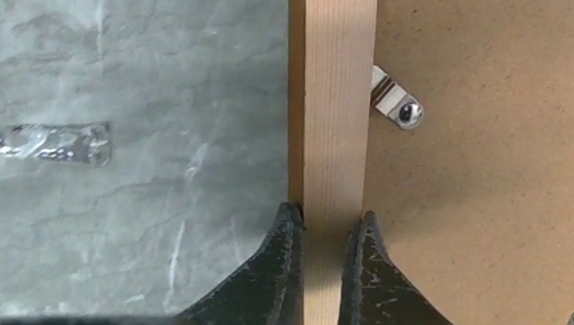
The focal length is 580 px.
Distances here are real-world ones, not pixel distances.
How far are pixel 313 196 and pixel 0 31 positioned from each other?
0.07 meters

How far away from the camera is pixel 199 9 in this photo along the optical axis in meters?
0.13

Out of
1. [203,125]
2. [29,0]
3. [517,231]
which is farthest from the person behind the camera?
[517,231]

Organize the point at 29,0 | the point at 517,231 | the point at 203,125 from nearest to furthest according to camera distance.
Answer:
the point at 29,0
the point at 203,125
the point at 517,231

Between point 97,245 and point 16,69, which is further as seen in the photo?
point 97,245

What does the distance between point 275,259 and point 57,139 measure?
64 millimetres

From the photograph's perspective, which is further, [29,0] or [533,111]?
[533,111]

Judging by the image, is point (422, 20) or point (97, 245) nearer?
point (422, 20)

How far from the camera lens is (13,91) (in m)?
0.13

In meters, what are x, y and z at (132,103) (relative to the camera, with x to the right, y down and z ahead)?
(-0.035, -0.014, 0.137)

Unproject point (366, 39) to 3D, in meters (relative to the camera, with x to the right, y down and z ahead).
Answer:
(0.018, -0.027, 0.124)

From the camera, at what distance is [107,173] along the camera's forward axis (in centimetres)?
14.5

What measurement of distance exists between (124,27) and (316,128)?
0.05 m

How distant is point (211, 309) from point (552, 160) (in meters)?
0.12

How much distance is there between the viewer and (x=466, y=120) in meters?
0.15

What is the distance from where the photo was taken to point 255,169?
152mm

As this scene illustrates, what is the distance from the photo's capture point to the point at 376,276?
96 mm

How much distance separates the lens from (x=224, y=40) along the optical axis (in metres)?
0.13

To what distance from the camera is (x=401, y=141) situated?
0.484 ft

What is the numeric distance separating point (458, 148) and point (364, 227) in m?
0.04

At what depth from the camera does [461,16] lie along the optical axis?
0.13m

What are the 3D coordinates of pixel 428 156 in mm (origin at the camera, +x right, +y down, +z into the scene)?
(38, -2, 151)
